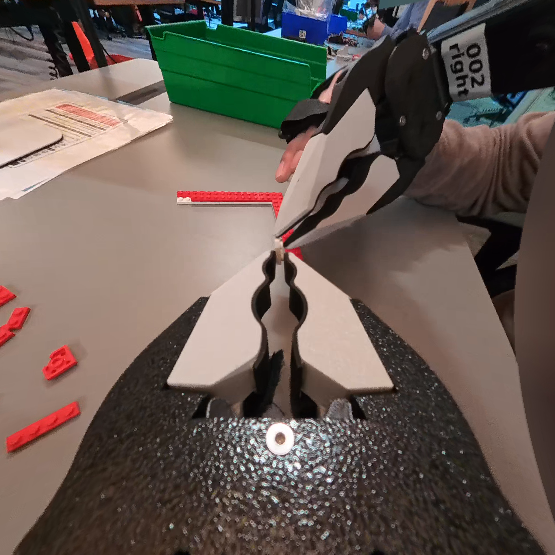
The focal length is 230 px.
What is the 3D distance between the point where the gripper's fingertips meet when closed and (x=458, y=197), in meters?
0.309

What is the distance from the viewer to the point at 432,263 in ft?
0.879

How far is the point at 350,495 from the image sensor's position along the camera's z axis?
0.139ft

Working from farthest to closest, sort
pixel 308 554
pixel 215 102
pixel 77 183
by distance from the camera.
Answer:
pixel 215 102 → pixel 77 183 → pixel 308 554

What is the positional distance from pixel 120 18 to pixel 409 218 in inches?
241.13

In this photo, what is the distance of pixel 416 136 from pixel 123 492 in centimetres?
22.5

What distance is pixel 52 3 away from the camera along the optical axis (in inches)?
52.01

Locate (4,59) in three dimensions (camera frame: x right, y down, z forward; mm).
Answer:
(-3039, -2427, 2594)

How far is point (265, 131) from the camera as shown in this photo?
17.13 inches

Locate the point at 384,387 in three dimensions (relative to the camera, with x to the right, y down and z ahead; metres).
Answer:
(0.030, 0.030, 0.064)

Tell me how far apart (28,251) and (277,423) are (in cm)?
27.4

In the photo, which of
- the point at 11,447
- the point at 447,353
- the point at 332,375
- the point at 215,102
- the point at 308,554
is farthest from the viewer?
the point at 215,102

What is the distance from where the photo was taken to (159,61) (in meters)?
0.410

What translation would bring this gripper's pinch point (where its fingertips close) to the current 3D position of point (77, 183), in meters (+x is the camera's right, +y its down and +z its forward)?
(-0.235, -0.096, 0.121)

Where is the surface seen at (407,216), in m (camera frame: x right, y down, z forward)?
(0.179, -0.085, 0.322)

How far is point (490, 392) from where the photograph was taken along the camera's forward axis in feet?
0.597

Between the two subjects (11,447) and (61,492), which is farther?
(11,447)

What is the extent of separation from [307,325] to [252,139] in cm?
42.1

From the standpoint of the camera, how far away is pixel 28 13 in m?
1.247

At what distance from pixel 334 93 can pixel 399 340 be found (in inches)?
5.62

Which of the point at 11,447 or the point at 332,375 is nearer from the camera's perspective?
the point at 332,375

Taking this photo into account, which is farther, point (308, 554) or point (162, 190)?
point (162, 190)

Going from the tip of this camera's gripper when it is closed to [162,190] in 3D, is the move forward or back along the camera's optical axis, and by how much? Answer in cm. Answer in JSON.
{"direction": "forward", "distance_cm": 13.4}

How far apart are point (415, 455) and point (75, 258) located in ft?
0.882

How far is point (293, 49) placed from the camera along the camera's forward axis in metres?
0.504

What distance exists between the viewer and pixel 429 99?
162 millimetres

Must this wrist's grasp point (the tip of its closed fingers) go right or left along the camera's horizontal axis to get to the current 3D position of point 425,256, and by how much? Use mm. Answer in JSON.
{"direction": "right", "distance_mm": 174}
